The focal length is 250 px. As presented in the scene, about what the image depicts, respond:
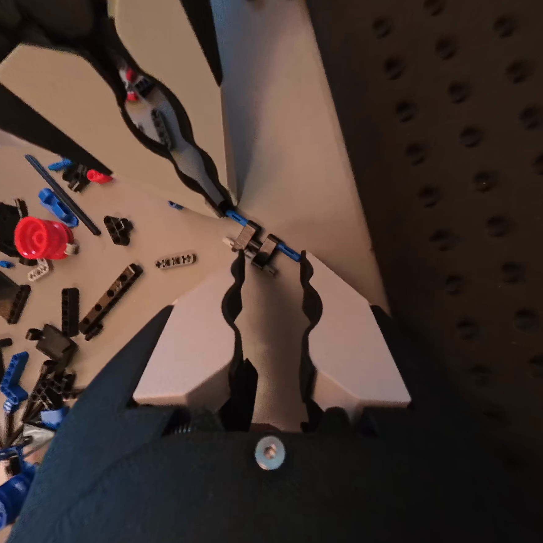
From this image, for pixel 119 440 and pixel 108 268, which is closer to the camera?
pixel 119 440

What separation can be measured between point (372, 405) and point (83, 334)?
214 mm

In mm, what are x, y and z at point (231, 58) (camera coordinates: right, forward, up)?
(-26, 167, 138)

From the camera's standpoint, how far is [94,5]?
9.0cm

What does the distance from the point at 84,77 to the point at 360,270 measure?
147mm

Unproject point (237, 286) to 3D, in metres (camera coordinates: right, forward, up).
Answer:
(-0.014, 0.104, -0.007)

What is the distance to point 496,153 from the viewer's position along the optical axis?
0.374 feet

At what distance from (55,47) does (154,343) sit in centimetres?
10.2

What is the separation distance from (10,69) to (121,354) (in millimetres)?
94

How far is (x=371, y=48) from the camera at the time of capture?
5.02 inches

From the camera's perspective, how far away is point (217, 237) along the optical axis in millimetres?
170

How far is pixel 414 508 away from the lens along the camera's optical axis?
41 mm

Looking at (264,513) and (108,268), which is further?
(108,268)

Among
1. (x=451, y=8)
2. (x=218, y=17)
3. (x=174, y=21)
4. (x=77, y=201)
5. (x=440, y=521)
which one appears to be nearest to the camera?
(x=440, y=521)

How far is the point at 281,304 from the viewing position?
0.521 ft

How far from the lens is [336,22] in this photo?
135mm

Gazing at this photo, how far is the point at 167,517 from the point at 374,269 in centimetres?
13.7

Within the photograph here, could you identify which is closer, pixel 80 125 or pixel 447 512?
pixel 447 512

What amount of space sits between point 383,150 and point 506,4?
0.075m

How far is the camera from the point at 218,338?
79mm

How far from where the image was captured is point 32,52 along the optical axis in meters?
0.079

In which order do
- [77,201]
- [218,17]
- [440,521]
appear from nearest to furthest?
1. [440,521]
2. [218,17]
3. [77,201]

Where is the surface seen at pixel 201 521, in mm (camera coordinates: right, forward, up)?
(-11, 39, -41)
